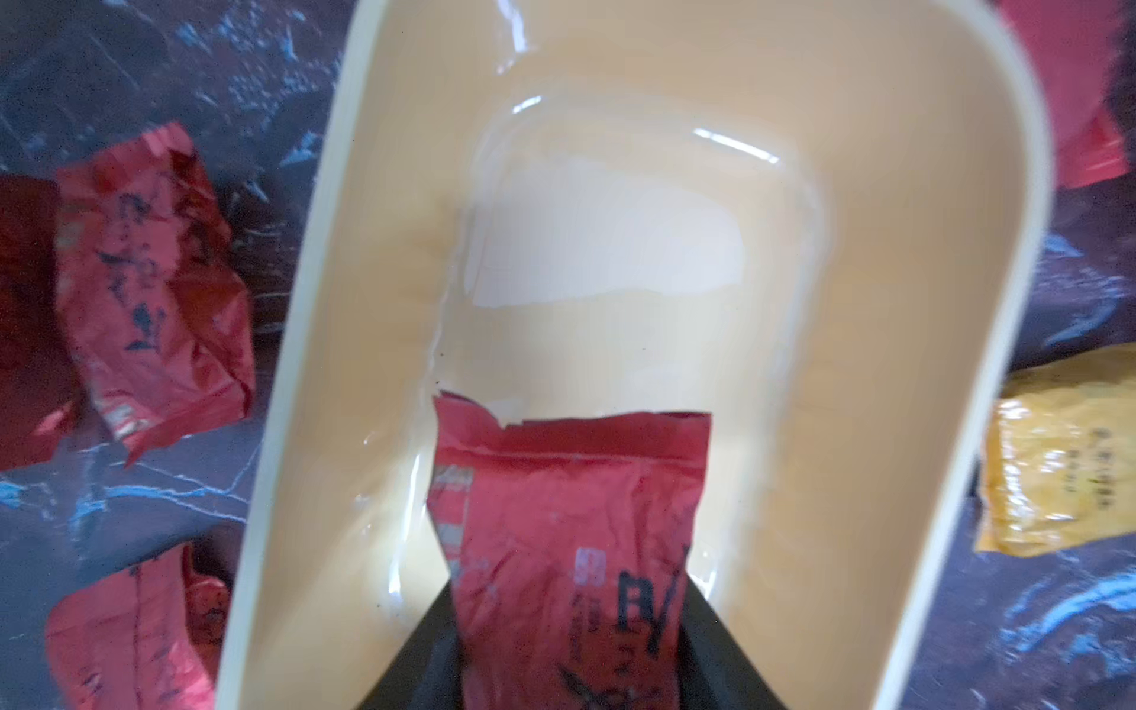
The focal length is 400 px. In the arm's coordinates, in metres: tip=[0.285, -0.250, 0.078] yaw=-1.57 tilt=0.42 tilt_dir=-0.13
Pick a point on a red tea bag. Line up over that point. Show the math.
Red tea bag: pixel (562, 504)
Going straight down, the gripper lands at: (567, 579)
Gap right in the image: about -0.002 m
Gap up in the image: about 0.027 m
Image right, in the arm's axes = (cos(yaw), sin(yaw)) = (cos(-1.57), sin(-1.57)) = (0.001, -1.000)
Image up, in the arm's axes = (-sin(yaw), cos(yaw)) = (1.000, 0.001)
Move = gap right * image right + gap up * image up = -0.002 * (0.001, -1.000) + 0.027 * (1.000, 0.001) = (0.027, 0.002) m
Goal = tip + move = (0.285, -0.250) + (0.027, 0.002) = (0.312, -0.248) m
Distance to move = sqrt(0.027^2 + 0.002^2) = 0.027 m
Already lined up (within 0.02 m)? 0.027 >= 0.02, so no
